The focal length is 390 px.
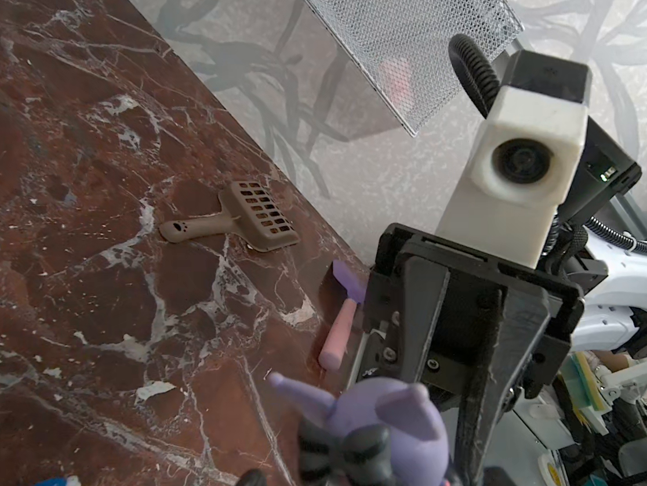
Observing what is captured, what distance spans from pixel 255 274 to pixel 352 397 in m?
0.354

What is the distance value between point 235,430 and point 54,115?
0.307m

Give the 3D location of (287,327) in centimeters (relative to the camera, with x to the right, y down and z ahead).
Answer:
(-3.6, 8.7, 43.3)

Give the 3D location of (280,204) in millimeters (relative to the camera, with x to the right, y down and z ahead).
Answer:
(-57, -49, 581)

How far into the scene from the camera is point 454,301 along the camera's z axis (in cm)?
17.6

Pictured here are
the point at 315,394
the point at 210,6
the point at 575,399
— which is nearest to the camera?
the point at 315,394

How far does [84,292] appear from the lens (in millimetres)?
309

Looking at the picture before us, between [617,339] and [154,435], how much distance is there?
0.453 metres

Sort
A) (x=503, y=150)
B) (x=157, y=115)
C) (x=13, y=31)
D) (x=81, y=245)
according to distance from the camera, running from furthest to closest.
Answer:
(x=157, y=115) > (x=13, y=31) > (x=81, y=245) > (x=503, y=150)

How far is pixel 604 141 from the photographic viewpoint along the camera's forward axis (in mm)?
194

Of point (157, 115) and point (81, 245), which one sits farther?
point (157, 115)

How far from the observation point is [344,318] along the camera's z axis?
0.476 m

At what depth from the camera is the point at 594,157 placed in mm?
194

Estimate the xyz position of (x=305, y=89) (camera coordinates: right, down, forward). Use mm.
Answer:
(-24, -235, 671)

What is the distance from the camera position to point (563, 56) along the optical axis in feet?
1.791

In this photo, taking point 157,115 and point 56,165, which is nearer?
point 56,165

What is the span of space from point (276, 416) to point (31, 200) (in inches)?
9.78

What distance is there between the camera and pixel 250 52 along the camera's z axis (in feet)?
2.212

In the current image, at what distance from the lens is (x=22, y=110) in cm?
37.1

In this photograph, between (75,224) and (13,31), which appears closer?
(75,224)

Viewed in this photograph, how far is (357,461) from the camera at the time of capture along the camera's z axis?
93 mm

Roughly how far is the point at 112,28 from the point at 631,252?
0.644 metres

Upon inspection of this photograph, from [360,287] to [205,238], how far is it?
23.6 cm
